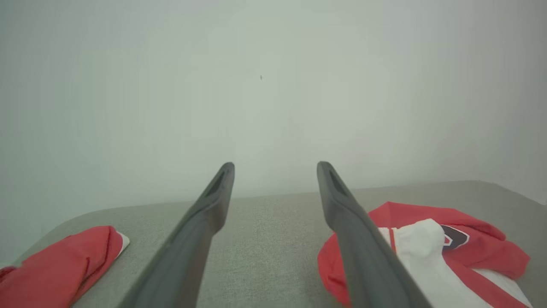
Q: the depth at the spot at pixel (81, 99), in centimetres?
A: 44.1
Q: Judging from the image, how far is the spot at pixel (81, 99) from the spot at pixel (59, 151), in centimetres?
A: 14.2
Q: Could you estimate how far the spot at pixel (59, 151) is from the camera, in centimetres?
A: 46.6
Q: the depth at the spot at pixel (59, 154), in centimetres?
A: 46.8
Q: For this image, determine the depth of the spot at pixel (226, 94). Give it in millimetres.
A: 497
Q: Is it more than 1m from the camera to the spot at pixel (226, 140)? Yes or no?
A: No.
